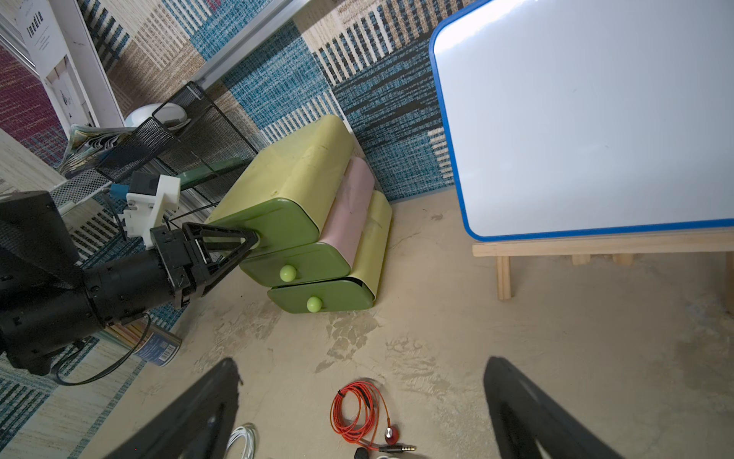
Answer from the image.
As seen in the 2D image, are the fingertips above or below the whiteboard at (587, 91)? below
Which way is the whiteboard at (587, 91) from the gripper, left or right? right
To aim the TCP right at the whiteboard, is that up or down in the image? up
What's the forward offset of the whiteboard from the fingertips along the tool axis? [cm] about 17 centimeters
